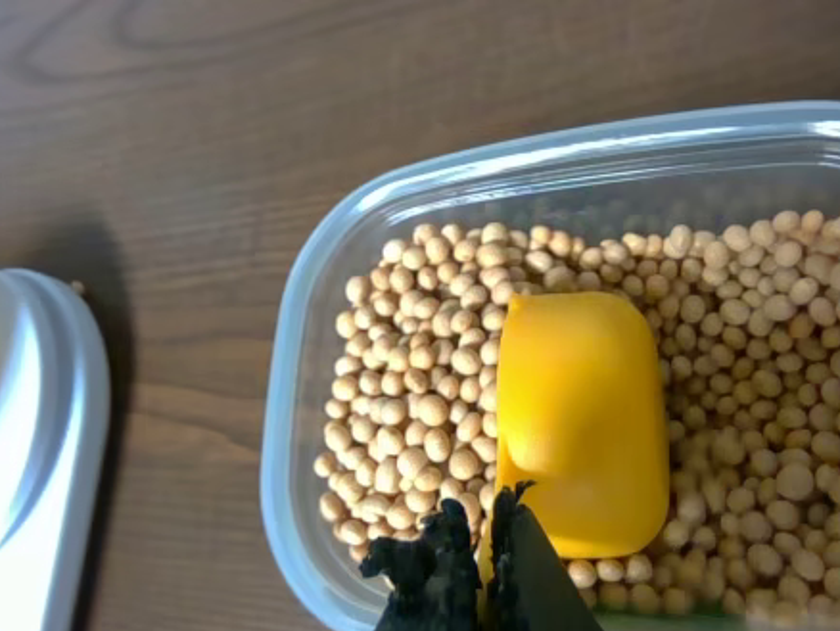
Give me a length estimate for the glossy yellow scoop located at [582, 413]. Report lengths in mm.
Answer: 56 mm.
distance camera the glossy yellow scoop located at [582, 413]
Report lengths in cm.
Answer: 12.7 cm.
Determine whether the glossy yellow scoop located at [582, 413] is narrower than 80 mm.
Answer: Yes.
